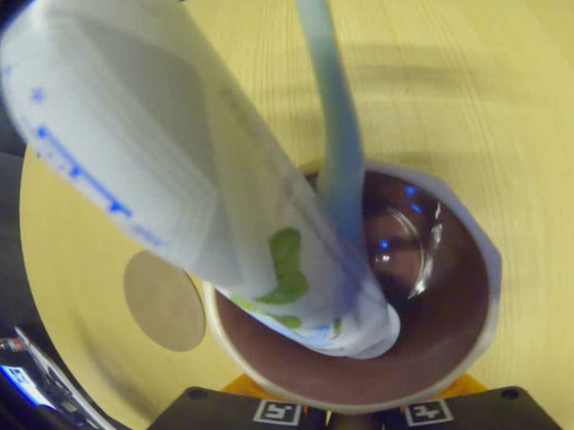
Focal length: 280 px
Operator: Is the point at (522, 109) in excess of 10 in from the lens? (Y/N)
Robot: N.
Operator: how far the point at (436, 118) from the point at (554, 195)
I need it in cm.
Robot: 10.7 cm.
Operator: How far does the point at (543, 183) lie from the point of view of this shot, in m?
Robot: 0.128 m.
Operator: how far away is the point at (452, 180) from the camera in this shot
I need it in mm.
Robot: 152 mm.
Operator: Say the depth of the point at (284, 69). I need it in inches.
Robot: 7.7 in.
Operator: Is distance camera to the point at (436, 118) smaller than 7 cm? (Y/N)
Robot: N.
